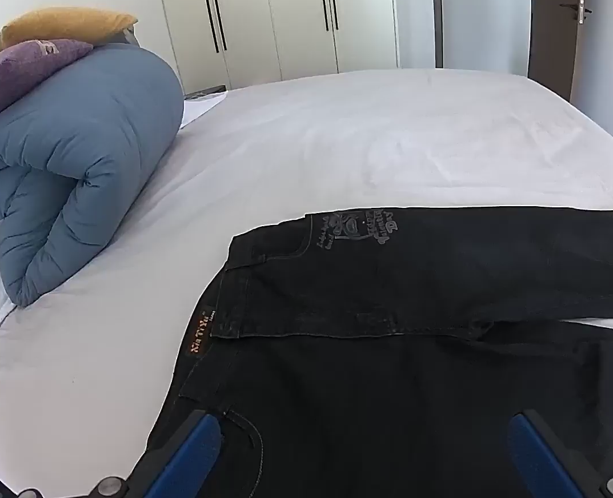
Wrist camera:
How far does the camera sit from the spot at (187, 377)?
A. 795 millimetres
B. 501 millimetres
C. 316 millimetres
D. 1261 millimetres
C. 316 millimetres
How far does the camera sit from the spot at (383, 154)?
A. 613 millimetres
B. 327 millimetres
A. 613 millimetres
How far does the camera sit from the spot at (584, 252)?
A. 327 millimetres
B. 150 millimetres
A. 327 millimetres
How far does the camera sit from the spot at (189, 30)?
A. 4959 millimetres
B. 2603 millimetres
B. 2603 millimetres
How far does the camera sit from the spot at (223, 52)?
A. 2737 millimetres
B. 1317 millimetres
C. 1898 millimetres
A. 2737 millimetres
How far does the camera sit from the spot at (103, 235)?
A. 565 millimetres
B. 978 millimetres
A. 565 millimetres
